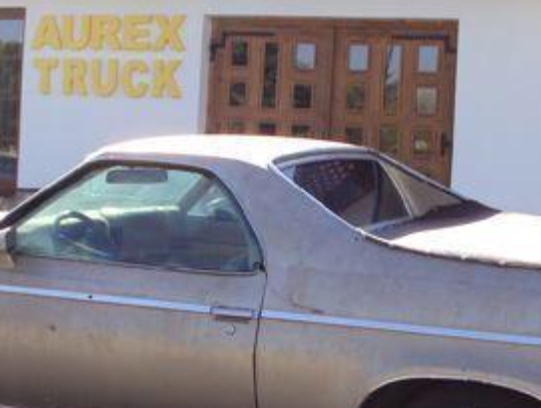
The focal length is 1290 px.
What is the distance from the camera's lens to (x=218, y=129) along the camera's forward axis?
488 inches

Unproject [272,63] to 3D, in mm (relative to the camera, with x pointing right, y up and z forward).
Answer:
(19, 1306, 12192)

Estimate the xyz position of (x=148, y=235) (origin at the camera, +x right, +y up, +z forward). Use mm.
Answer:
(-480, -123, 5102)

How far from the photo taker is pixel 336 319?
4.58 m

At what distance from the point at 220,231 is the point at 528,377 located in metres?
1.34

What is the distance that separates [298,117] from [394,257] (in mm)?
7592

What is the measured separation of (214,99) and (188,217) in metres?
7.46

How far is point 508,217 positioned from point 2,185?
8406mm

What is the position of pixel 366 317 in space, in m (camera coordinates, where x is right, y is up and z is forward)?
(0.34, -0.40, 4.55)

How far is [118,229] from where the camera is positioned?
17.0 feet

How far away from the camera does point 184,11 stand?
40.6 ft

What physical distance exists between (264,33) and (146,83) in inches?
49.6

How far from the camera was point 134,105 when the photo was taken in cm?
1259

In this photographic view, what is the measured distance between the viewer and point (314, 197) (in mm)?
4946

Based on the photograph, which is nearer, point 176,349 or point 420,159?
point 176,349

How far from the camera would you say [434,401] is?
4.46 m

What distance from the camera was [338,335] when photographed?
4.57 meters

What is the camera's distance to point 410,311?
4496 mm

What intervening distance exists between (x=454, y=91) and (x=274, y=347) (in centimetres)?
712

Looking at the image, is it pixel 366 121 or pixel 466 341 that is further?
pixel 366 121

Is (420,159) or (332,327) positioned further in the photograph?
(420,159)
